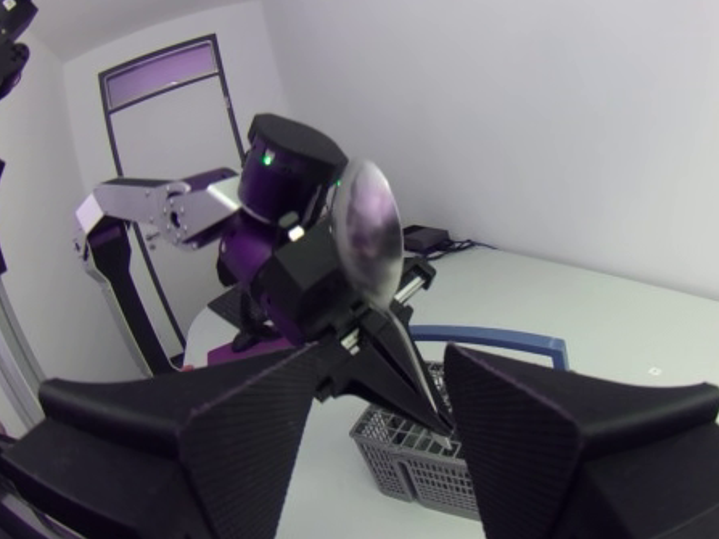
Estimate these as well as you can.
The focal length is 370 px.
Depth estimate for the spot at (538, 156), please. Report lengths in mm. Answer in JSON. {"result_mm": 813}
Which one's further back, the spot at (586, 369) or the spot at (195, 74)? Answer in JSON. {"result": "spot at (195, 74)"}
How far back from the lens is the spot at (324, 172)? Report lengths in mm. Answer in JSON. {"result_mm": 219}
